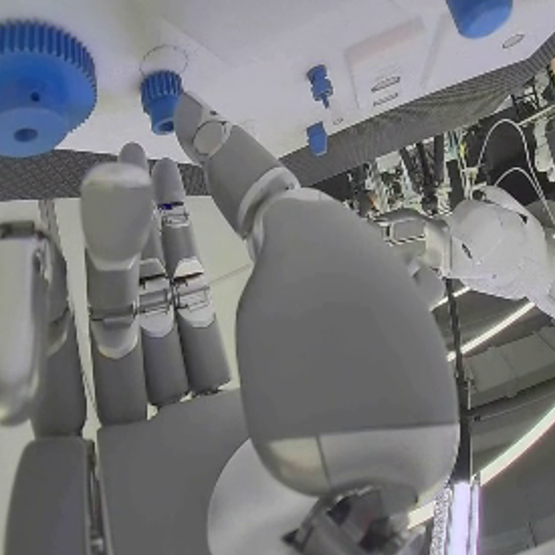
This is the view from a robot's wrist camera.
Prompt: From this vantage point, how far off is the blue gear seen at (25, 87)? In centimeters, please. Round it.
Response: 6 centimeters

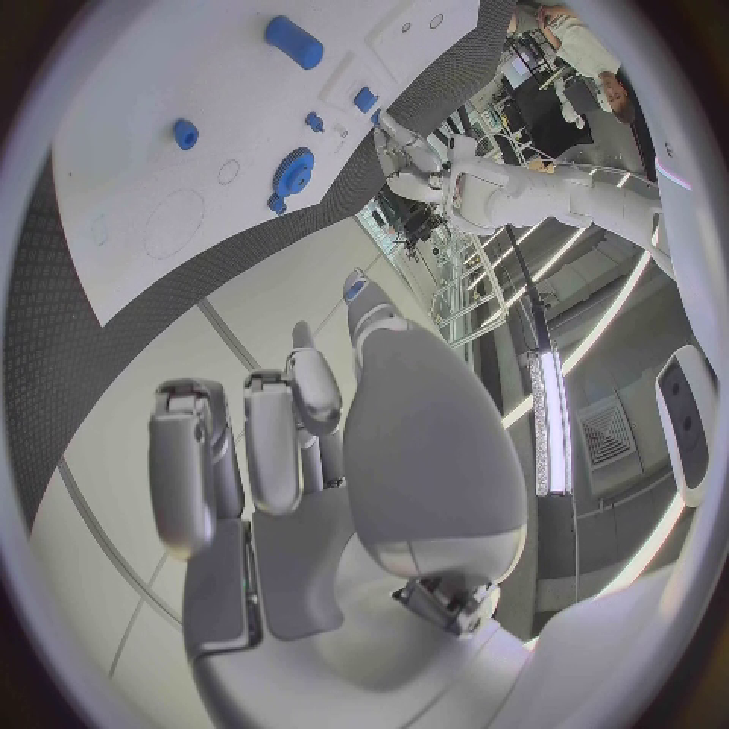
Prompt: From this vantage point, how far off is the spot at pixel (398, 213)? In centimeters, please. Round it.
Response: 184 centimeters

